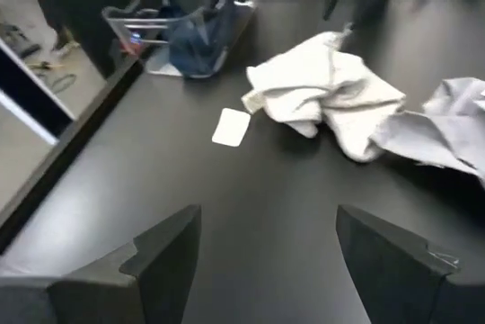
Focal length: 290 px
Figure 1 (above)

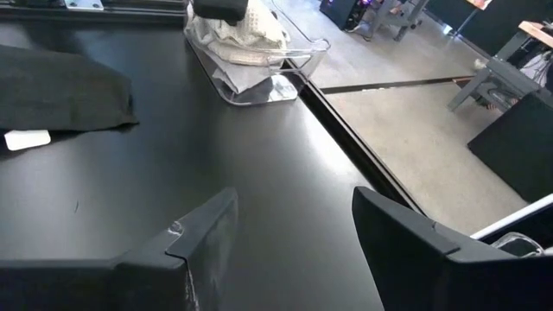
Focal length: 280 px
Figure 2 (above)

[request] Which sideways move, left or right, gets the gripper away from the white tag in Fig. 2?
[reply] right
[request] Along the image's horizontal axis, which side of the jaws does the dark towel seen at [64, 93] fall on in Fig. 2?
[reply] left
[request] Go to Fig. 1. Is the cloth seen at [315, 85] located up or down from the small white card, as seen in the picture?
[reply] up
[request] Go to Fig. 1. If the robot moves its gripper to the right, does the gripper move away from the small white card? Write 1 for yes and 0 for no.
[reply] 1
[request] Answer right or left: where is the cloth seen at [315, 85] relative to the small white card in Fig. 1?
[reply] right
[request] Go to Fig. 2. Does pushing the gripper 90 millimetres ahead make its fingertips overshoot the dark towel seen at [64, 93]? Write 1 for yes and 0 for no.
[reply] 0
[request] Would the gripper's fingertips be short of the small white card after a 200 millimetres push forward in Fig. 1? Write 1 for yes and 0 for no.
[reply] 1
